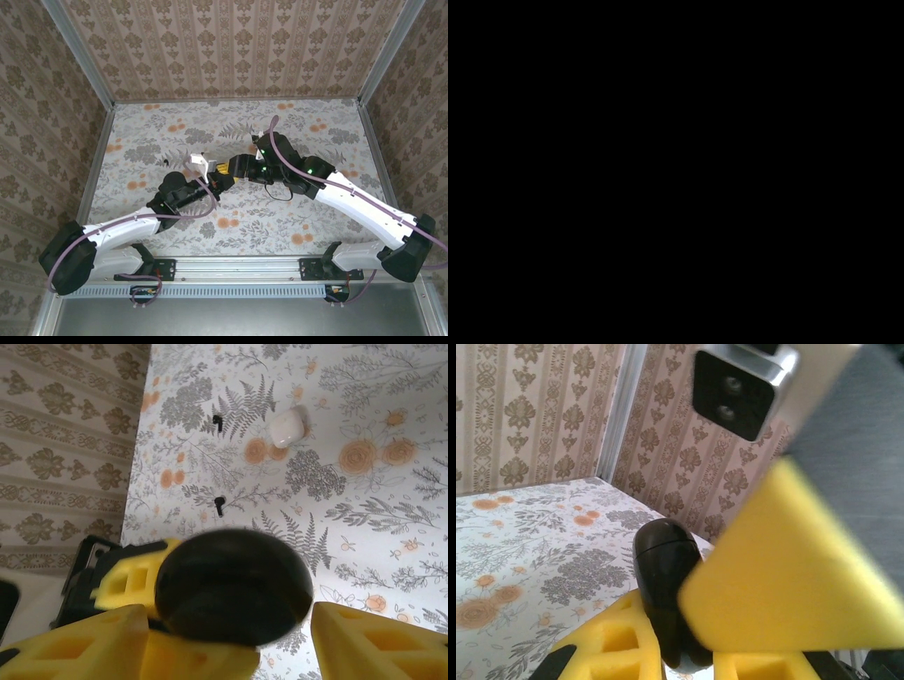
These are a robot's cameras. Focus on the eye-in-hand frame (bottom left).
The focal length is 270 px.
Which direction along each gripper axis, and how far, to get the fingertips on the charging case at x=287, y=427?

0.081 metres right, 0.021 metres up and 0.299 metres forward.

